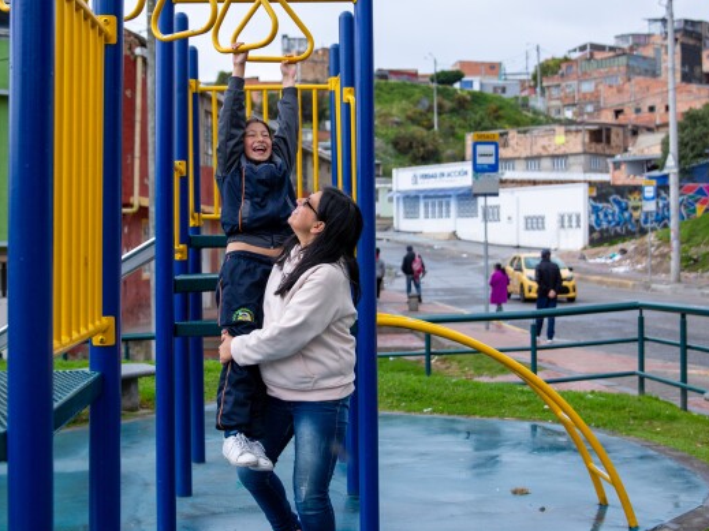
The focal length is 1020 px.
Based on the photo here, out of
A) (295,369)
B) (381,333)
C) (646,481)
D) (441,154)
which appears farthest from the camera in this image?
(441,154)

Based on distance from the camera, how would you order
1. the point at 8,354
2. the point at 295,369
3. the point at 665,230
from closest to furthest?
1. the point at 8,354
2. the point at 295,369
3. the point at 665,230

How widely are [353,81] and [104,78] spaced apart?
95.4 inches

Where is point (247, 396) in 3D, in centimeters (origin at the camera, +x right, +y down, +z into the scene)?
(-44, 55, 425)

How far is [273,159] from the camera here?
4940 millimetres

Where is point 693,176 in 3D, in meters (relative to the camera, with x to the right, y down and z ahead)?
(15.84, -4.17, 48.28)

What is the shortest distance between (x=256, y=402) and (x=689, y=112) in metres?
43.7

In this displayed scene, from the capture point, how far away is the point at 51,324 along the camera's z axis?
2.19 metres

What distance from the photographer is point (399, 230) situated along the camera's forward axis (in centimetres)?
6069

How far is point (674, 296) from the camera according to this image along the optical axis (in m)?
27.8

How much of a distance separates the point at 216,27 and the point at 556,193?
43.3 metres

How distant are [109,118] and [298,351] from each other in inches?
56.0

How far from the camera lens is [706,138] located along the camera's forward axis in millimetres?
42364

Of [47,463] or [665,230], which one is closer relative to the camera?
[47,463]

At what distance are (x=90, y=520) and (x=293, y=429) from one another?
4.67ft

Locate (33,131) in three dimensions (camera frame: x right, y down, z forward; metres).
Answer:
(-0.68, -0.28, 2.13)

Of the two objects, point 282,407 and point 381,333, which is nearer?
point 282,407

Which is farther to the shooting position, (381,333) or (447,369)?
(381,333)

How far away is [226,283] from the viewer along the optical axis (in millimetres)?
4686

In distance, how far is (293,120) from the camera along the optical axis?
5.22m

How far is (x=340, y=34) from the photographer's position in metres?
5.38

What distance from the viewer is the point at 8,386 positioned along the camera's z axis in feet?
7.00

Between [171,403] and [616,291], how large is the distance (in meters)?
26.6
